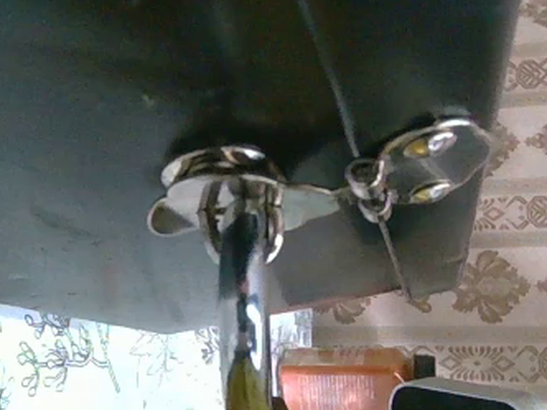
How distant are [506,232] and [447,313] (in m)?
0.095

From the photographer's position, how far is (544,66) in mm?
648

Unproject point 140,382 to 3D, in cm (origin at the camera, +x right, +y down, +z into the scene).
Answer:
(-5.0, 6.7, 24.0)

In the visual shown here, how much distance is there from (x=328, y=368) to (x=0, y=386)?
0.986ft

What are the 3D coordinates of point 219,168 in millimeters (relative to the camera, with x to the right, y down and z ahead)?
(-6, -4, 68)

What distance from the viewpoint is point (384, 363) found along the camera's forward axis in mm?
430

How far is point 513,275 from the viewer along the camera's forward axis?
60.5cm

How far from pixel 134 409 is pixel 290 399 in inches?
8.78

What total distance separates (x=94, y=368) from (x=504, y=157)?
1.716ft

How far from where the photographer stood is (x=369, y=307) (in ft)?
2.058

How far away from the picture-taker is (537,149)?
63.0 cm

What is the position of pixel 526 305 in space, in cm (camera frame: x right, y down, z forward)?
(23.3, 9.3, 59.6)

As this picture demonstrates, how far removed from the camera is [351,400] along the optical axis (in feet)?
1.406

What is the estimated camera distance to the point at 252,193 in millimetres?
69

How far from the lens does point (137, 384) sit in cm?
23.7

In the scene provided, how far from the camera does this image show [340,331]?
2.057ft
